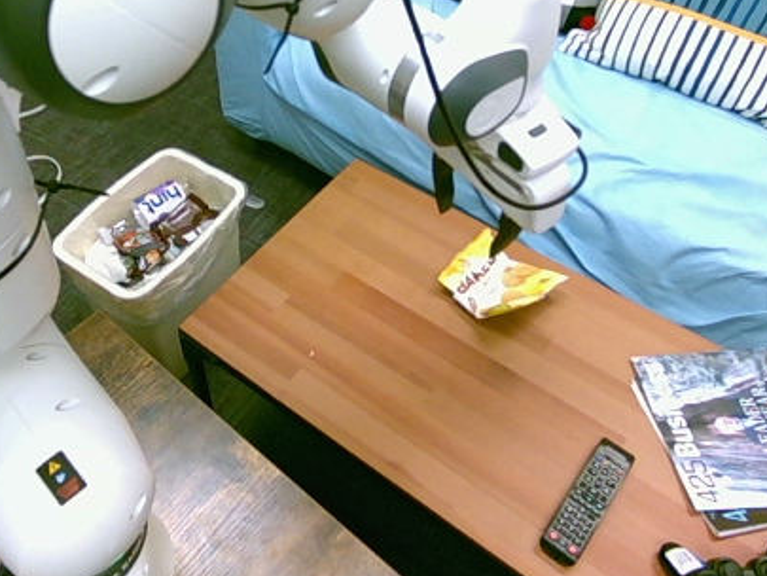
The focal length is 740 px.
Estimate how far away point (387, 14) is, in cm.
64.4
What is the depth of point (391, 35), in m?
0.632
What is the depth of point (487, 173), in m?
0.773
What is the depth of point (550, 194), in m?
0.712
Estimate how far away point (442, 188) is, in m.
0.883
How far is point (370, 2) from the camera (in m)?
0.448
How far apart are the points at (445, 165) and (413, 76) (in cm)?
26.0
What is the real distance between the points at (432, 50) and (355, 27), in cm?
7.8
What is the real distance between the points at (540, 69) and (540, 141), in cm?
7.0
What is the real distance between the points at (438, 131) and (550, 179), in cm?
15.6
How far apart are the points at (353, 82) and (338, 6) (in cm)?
24.1
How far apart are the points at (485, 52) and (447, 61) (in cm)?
3.4
